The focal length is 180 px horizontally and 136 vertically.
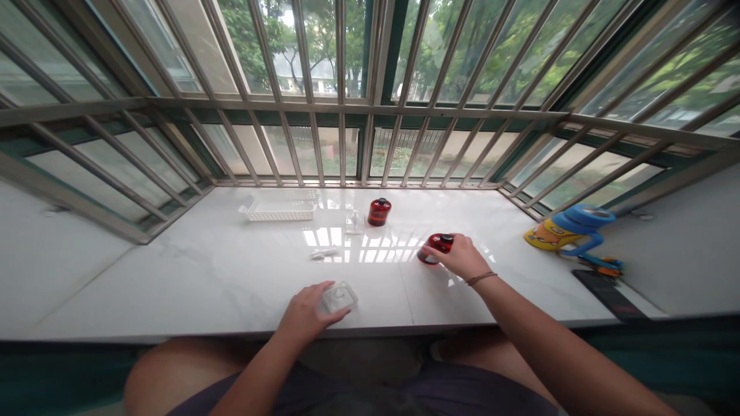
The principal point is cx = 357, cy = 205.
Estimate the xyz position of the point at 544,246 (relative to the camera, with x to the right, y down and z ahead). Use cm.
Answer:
(62.4, 18.1, 59.7)

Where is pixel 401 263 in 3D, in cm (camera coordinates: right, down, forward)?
(13.0, 23.2, 53.8)

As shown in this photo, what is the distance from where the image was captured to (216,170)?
852 mm

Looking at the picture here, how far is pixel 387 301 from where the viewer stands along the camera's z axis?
0.44 metres

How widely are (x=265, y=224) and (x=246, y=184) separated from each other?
13.65 inches

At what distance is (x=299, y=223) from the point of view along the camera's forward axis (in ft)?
2.19

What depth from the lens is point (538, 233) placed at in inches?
23.65

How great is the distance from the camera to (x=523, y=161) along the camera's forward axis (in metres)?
0.82

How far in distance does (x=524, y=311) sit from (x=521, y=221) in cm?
71.7

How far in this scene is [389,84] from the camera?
1.884 feet

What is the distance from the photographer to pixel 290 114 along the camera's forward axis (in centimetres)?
72.0

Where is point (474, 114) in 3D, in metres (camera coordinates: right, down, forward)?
(0.391, -0.405, 0.600)

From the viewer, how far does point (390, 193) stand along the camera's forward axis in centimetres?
89.1

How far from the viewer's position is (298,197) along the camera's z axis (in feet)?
2.33
